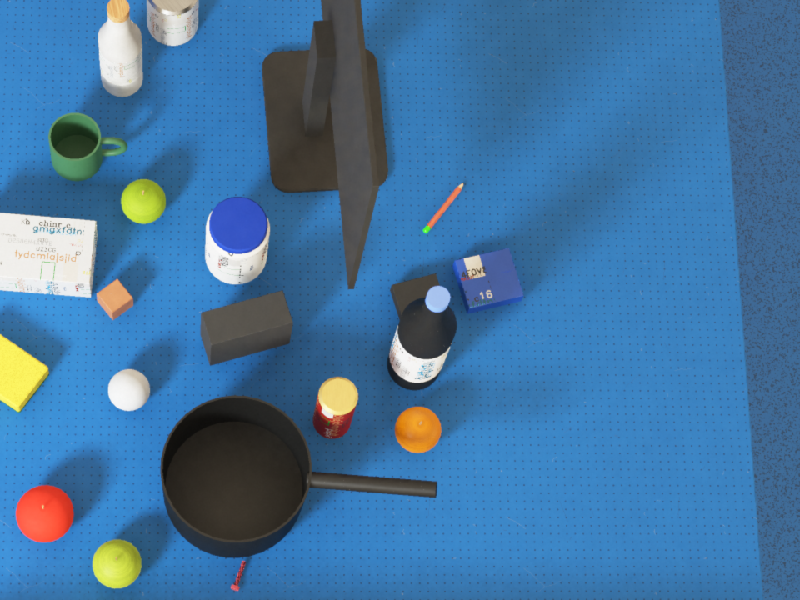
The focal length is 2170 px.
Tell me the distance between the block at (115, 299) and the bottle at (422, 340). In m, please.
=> 0.45
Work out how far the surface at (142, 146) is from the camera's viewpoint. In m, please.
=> 3.12
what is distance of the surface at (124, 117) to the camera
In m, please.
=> 3.13
